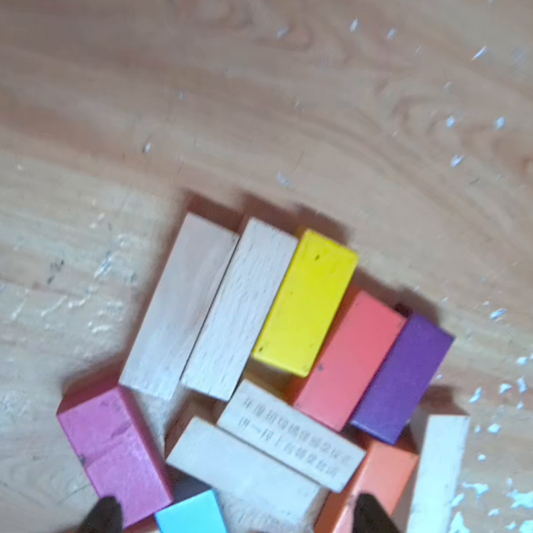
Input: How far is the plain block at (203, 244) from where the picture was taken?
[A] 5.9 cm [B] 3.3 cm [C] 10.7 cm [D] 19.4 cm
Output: D
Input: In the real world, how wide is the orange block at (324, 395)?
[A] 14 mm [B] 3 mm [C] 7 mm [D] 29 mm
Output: D
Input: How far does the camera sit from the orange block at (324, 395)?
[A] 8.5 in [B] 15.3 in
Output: A
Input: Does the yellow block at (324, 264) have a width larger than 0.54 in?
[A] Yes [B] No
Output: A
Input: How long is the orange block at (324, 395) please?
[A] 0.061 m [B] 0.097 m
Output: A
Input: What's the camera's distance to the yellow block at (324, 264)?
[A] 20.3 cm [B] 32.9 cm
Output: A
